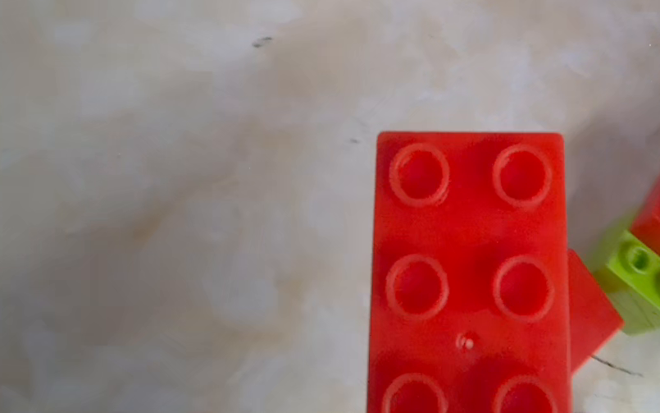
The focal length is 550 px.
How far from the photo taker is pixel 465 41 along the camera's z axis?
253 mm

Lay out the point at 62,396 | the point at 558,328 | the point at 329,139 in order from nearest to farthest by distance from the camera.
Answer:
the point at 558,328 < the point at 62,396 < the point at 329,139

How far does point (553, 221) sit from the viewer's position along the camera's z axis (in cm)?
8.3

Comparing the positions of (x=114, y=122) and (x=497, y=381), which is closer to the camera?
(x=497, y=381)

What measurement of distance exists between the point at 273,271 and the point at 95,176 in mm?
76

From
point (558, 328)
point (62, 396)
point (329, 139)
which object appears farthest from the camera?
point (329, 139)

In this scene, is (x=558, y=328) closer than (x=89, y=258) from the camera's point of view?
Yes

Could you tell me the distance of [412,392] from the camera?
85 millimetres

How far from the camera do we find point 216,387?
216mm

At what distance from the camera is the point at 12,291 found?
0.741ft

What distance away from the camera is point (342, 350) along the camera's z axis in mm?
219

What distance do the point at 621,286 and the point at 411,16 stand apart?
0.486ft

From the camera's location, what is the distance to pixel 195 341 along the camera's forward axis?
0.723 ft

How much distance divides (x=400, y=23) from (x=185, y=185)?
11.6 centimetres

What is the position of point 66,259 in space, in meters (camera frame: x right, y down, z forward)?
(-0.091, 0.016, 0.229)

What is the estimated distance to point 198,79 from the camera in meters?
0.25

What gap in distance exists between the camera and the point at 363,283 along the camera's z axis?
0.23 meters

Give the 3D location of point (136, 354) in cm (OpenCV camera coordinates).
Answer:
(-6.4, 4.7, 22.0)

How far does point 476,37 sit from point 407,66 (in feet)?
0.13

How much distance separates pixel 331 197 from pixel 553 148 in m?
0.15

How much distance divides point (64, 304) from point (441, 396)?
17.7cm

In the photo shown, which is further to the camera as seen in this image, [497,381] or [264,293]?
[264,293]

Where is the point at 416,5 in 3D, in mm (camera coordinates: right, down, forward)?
(43, -92, 258)
